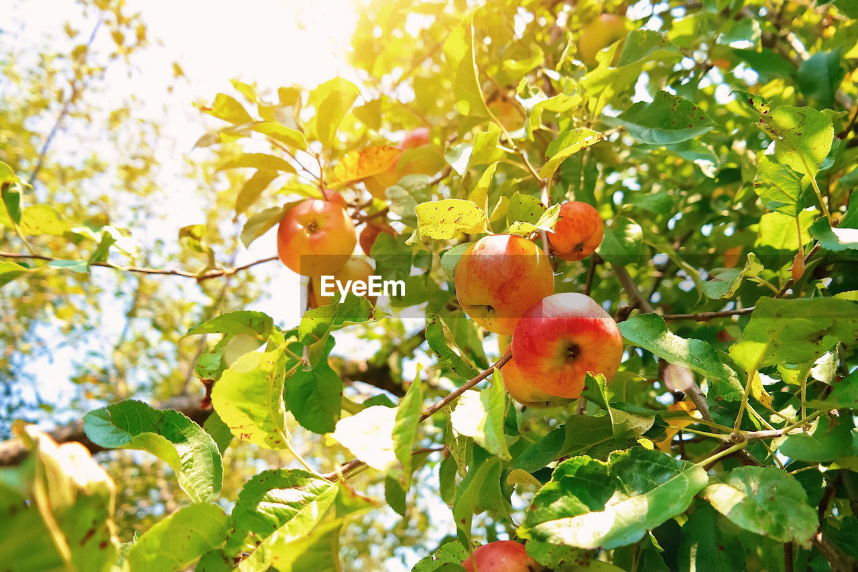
Which is closest to the camera between the green leaf near (611,499) and the cluster of apples near (541,312)? Format: JSON
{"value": "green leaf"}
is the thin twig near (431,410) further away than 47 centimetres from cam
Format: JSON
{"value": false}
The spot at (655,123) vs the spot at (761,334): how much deeper into the scene is the first (cm)? Format: JSON
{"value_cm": 15.7}
Please report how much more distance separates the camera from the spot at (314,226) than from the spot at (844,399). Answer in cm. Format: JSON
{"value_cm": 25.0}
Looking at this photo, what's the depth of the ripe apple near (566,345) (cm)? Format: JSON
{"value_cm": 37.7}
Could you estimate how far the yellow leaf near (450,218) is from the camera (cm)? Format: JSON
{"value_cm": 37.7}
